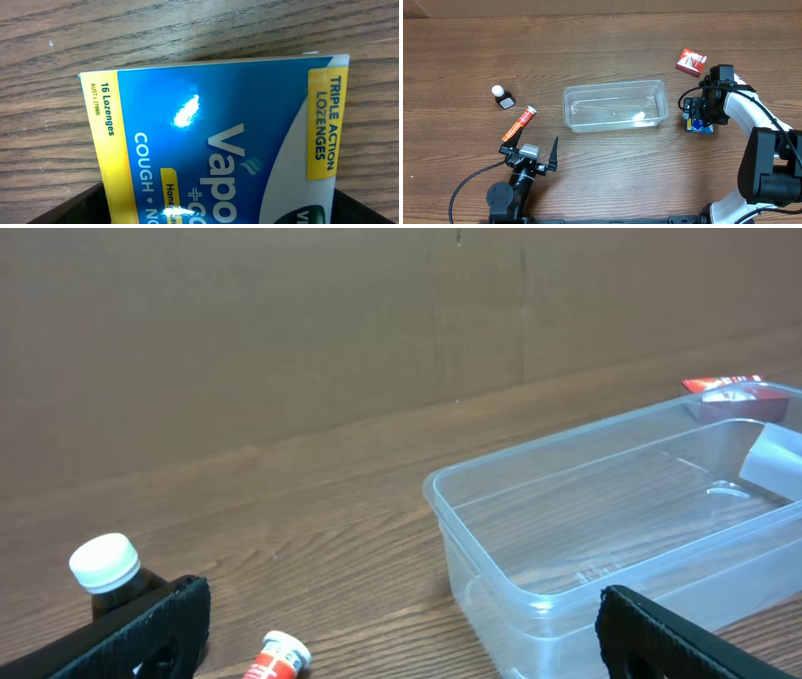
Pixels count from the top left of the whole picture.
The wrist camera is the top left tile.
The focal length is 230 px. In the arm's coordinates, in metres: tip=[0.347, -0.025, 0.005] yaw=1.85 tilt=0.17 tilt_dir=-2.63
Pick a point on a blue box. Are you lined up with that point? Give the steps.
Blue box: at (211, 135)
Spot straight below the gripper: (209, 195)
Offset right in the picture ~ 0.002 m
Offset up in the picture ~ 0.035 m
Picture right, in the arm's axes = (cos(yaw), sin(yaw)) = (cos(1.85), sin(1.85)) = (-0.276, 0.961)
Picture up, in the arm's axes = (-sin(yaw), cos(yaw)) = (-0.961, -0.276)
Move = offset right * picture right + offset up * picture up = 0.002 * (-0.276, 0.961) + 0.035 * (-0.961, -0.276) = (-0.034, -0.008) m
New position = tip + move = (0.347, -0.025) + (-0.034, -0.008) = (0.313, -0.033) m
Distance to move = sqrt((-0.034)**2 + (-0.008)**2) = 0.035 m
Lined up (within 0.02 m)? 0.035 >= 0.02, so no
